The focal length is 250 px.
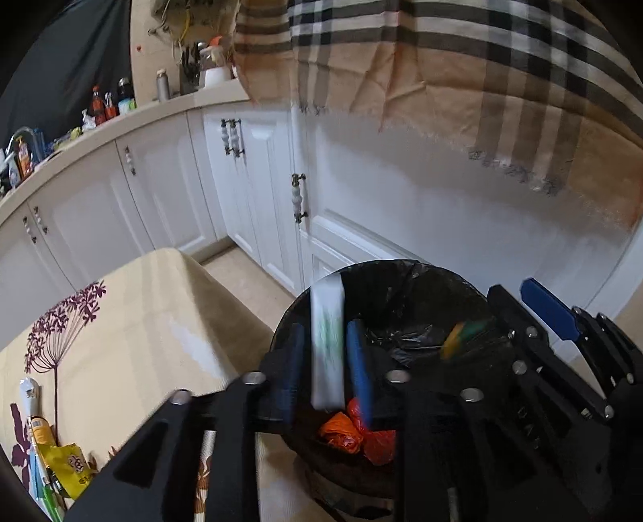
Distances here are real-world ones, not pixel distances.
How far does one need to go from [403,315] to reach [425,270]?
0.264 feet

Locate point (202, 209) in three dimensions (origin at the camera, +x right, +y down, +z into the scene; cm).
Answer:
(-53.5, -26.1, 95.7)

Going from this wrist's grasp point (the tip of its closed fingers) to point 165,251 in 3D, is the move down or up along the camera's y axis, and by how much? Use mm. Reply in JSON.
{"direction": "up", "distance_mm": 53}

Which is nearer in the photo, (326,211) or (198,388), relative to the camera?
(198,388)

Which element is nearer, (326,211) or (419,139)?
(419,139)

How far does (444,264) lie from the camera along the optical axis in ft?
1.12

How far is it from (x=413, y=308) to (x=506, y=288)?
14.1 cm

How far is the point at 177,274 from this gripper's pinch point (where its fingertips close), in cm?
14.8

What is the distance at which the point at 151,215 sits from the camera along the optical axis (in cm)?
79.0

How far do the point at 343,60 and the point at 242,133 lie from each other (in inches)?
17.56

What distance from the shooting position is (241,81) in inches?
11.15

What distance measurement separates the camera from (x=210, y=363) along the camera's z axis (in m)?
0.13

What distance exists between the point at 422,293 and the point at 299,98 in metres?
0.34

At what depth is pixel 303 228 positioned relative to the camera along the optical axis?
0.59 m

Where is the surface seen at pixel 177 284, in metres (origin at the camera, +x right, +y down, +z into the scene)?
(-0.126, 0.013, 0.183)

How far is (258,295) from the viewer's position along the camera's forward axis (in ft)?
3.14

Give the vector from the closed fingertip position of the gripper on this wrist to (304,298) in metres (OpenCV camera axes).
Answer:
(-0.022, -0.003, 0.141)

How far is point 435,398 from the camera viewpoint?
66 mm

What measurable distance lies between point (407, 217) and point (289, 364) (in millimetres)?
321

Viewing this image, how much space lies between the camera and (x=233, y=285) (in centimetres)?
100.7

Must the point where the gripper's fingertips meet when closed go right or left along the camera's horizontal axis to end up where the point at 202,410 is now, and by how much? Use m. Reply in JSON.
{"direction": "left", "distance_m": 0.040}

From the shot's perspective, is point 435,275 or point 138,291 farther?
point 435,275

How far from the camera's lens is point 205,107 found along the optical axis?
0.66 meters

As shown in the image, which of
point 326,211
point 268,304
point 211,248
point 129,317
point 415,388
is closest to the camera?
point 415,388

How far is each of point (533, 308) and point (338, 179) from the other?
372mm

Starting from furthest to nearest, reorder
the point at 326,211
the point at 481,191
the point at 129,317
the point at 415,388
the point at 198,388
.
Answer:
1. the point at 326,211
2. the point at 481,191
3. the point at 129,317
4. the point at 198,388
5. the point at 415,388

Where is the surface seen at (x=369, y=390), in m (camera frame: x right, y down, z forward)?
(0.015, 0.040, 0.074)
